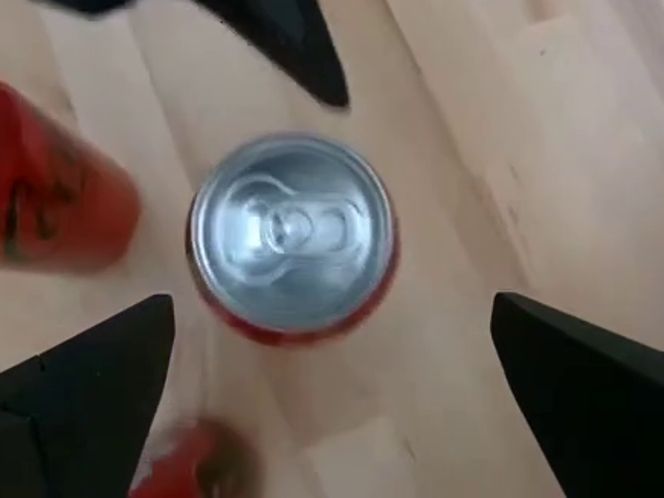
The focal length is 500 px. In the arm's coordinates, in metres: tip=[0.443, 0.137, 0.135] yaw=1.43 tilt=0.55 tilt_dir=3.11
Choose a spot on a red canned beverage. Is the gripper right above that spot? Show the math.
Red canned beverage: at (199, 465)
Going straight down, the gripper lands at: (336, 312)
Gap right in the picture ≈ -0.050 m
Gap up in the picture ≈ -0.056 m
Picture right, in the arm's axes = (cos(yaw), sin(yaw)) = (cos(1.43), sin(1.43)) = (0.140, 0.990)
Picture up, in the arm's axes = (-sin(yaw), cos(yaw)) = (-0.990, 0.140)
Move = gap right × picture right + gap up × picture up = -0.050 × (0.140, 0.990) + (-0.056) × (-0.990, 0.140) = (0.048, -0.057) m
Target = tip + move = (0.443, 0.137) + (0.048, -0.057) = (0.491, 0.080) m
Distance to move = √(0.048² + (-0.057)²) = 0.075 m
Lined up (within 0.02 m)? 0.075 ≥ 0.02, so no
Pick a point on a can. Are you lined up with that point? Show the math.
Can: at (293, 246)
Going straight down, the gripper lands at: (336, 312)
Gap right in the picture ≈ -0.010 m
Gap up in the picture ≈ 0.017 m
Picture right, in the arm's axes = (cos(yaw), sin(yaw)) = (cos(1.43), sin(1.43)) = (0.140, 0.990)
Picture up, in the arm's axes = (-sin(yaw), cos(yaw)) = (-0.990, 0.140)
Move = gap right × picture right + gap up × picture up = -0.010 × (0.140, 0.990) + 0.017 × (-0.990, 0.140) = (-0.018, -0.008) m
Target = tip + move = (0.443, 0.137) + (-0.018, -0.008) = (0.425, 0.129) m
Distance to move = √((-0.018)² + (-0.008)²) = 0.01970 m
Lined up (within 0.02 m)? 0.01970 < 0.02, so yes
